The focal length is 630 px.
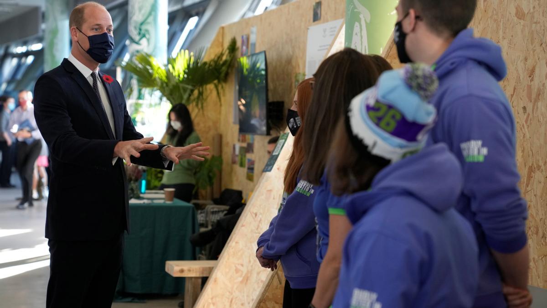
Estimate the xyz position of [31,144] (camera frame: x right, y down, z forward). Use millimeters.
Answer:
(-3989, -150, 10391)

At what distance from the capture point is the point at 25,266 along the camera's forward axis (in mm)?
6191

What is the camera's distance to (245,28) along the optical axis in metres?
7.73

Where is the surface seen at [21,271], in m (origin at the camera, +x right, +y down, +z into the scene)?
(-2.39, 1.11, 6.00)

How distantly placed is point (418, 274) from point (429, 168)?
0.18 meters

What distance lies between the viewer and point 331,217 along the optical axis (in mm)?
1505

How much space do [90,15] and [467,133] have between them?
1.93m

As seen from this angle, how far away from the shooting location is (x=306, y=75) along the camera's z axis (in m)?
5.85

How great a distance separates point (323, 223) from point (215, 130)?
7066 mm

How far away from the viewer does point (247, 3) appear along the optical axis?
37.5 feet

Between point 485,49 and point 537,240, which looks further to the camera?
point 537,240

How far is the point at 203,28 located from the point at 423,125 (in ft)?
43.8

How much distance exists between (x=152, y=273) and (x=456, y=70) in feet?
13.8

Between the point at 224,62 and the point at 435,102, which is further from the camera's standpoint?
the point at 224,62

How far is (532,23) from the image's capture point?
7.95 ft

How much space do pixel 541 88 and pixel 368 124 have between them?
5.17ft

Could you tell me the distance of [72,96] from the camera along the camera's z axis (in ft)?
8.02

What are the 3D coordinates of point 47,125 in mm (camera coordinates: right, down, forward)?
(-847, -108, 2365)

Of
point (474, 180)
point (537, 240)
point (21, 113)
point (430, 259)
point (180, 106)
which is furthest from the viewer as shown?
point (21, 113)

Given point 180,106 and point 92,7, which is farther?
point 180,106

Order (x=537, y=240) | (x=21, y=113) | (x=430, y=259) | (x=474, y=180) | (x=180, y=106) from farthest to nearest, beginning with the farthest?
(x=21, y=113) > (x=180, y=106) > (x=537, y=240) > (x=474, y=180) > (x=430, y=259)

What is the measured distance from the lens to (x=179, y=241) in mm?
5281

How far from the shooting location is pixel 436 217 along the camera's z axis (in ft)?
3.55
